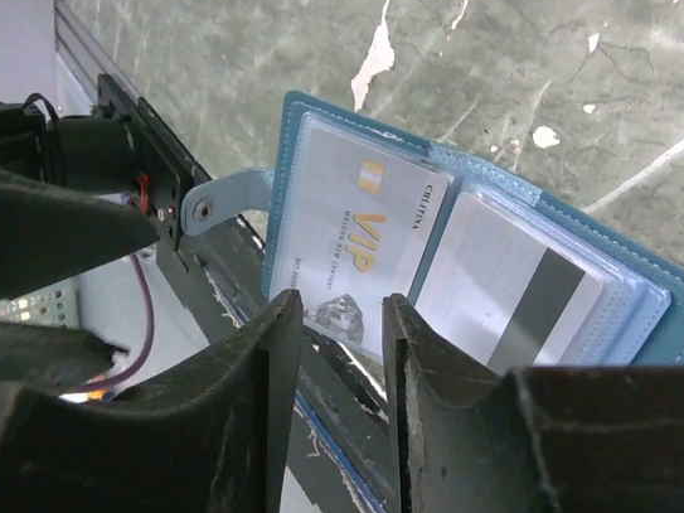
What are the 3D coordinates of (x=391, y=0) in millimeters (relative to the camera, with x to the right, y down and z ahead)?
(19, -97, 184)

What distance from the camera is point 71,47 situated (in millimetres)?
560

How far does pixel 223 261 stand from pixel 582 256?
0.253m

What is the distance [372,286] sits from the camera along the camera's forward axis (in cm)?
19.7

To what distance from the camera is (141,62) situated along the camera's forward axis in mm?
401

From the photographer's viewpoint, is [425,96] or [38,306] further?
[38,306]

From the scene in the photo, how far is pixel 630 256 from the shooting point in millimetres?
129

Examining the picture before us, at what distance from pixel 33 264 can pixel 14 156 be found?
0.225 metres

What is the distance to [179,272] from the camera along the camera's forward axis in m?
0.401

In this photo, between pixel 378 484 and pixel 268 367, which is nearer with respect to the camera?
pixel 268 367

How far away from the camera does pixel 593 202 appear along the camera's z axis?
0.456 feet

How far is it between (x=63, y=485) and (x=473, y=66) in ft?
0.531

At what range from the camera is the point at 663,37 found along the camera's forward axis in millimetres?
118

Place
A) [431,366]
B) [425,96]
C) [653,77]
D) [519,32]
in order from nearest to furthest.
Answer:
[431,366] → [653,77] → [519,32] → [425,96]

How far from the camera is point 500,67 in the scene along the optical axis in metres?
0.154

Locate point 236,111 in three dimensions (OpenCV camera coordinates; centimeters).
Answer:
(-6.3, -8.6, 29.3)

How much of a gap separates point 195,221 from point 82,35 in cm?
42.7

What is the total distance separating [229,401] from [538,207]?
4.46 inches

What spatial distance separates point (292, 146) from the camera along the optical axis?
0.189 metres

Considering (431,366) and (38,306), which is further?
(38,306)

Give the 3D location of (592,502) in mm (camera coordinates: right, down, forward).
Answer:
(15, 14, 29)

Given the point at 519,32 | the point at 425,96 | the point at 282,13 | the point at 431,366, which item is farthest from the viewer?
the point at 282,13

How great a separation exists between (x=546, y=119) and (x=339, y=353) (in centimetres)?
15.5
